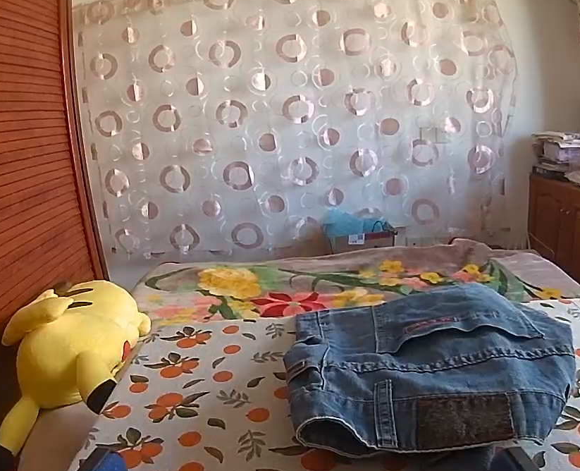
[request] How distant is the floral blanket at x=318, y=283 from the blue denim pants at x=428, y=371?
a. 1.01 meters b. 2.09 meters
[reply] a.
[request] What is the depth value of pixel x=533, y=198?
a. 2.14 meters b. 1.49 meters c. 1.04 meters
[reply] a.
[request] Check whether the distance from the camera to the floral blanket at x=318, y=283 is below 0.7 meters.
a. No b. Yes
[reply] a.
